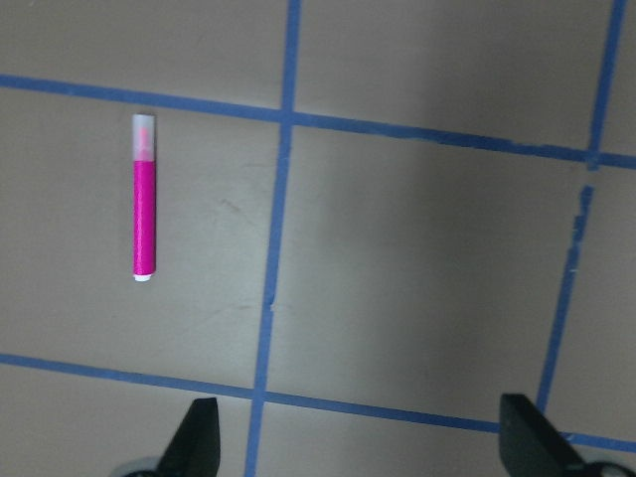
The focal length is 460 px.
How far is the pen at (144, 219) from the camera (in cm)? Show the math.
Physical size ≈ 13.2 cm
Edge pixels: (144, 114), (144, 280)
Apparent size = 280 − 114 = 166 px
Distance = focal length × physical size / apparent size = 460 × 13.2 / 166 = 36.6 cm
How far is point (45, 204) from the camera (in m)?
0.376
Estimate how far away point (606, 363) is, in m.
0.391
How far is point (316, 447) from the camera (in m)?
0.412
